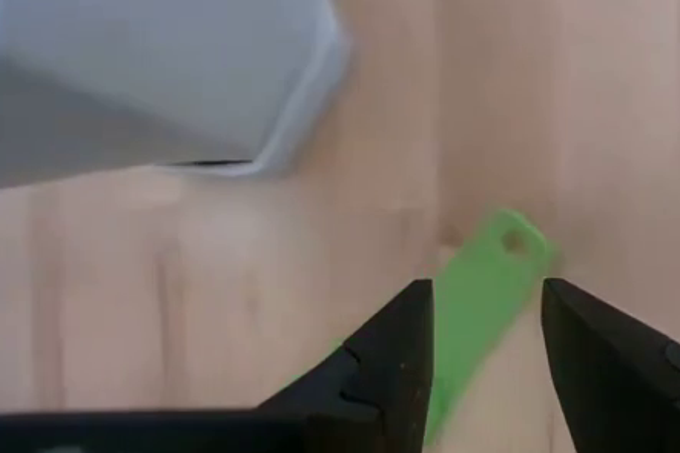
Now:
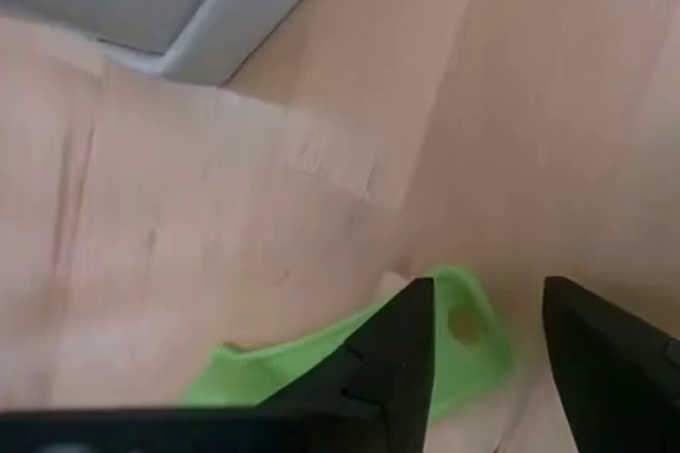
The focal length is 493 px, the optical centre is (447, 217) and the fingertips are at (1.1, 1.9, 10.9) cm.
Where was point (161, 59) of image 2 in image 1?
[254, 162]
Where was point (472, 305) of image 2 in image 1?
[517, 229]
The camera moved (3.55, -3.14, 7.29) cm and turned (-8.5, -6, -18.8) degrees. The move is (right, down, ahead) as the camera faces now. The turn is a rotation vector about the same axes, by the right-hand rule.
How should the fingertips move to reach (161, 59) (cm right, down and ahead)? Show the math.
In image 1: (254, 162)
Lens distortion: small
Corrected for the turn = (254, 162) rotated by (8.5, 6, 18.8) degrees = (344, 38)
Shift in x = 344 - 161 = 183 px
Pixels from centre = 344 - 447 = -103 px
Depth = (focal length × move right - pixels from centre × move ahead) / shift = (493 × 3.55 - (-103) × 7.29) / 183 = (1750.15 - (-750.87)) / 183 = 2501.02 / 183 = 13.7 cm
Right of the camera = (x - centre x) × depth / focal length = (161 - 447) × 13.7 / 493 = -7.9 cm
Down from the camera = (y - centre y) × depth / focal length = (59 - 217) × 13.7 / 493 = -4.4 cm
Offset = (right, down, depth) - fingertips = (-7.9, -4.4, 13.7) - (1.1, 1.9, 10.9) = (-9.0, -6.3, 2.8) cm
Would closing now pinch that exact spot? no
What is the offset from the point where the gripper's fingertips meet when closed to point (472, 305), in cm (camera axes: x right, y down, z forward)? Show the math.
In image 1: (517, 229)
Lens distortion: small
Corrected for the turn = (517, 229) rotated by (8.5, 6, 18.8) degrees = (574, 187)
Shift in y = 187 - 305 = -118 px
Pixels from centre = 187 - 217 = -30 px
Depth = (focal length × move down - pixels from centre × move ahead) / shift = (493 × (-3.14) - (-30) × 7.29) / (-118) = (-1548.02 - (-218.7)) / (-118) = -1329.32 / (-118) = 11.3 cm
Right of the camera = (x - centre x) × depth / focal length = (472 - 447) × 11.3 / 493 = 0.6 cm
Down from the camera = (y - centre y) × depth / focal length = (305 - 217) × 11.3 / 493 = 2.0 cm
Offset = (right, down, depth) - fingertips = (0.6, 2.0, 11.3) - (1.1, 1.9, 10.9) = (-0.5, 0.1, 0.4) cm
Would closing now pinch that exact spot? yes
